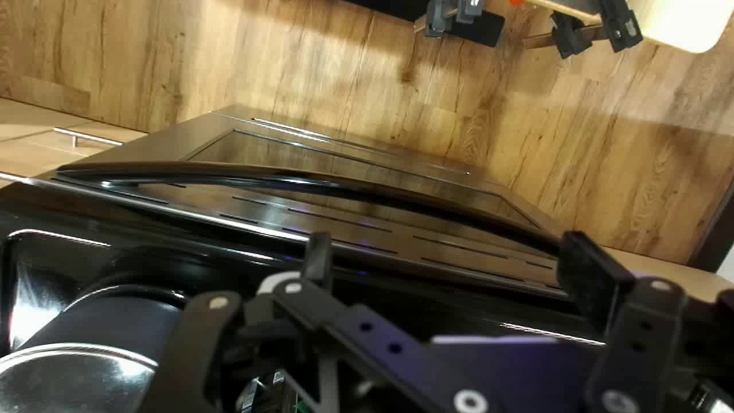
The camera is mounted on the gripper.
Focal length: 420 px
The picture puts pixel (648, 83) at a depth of 1300 millimetres.
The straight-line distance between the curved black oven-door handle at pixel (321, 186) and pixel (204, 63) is 920 millimetres.
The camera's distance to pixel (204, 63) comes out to 1172 millimetres.
